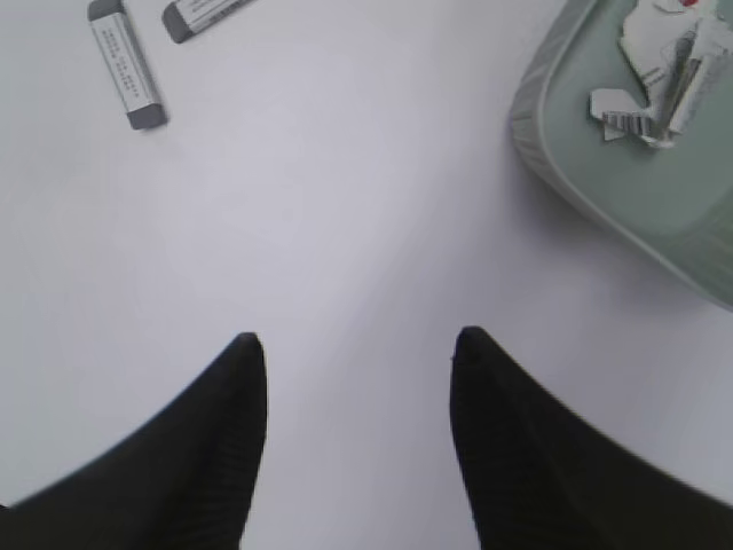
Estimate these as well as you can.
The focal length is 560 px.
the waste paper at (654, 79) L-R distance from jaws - right by 5.7 in
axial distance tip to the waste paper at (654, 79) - 7.1 in
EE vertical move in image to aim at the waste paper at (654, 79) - up
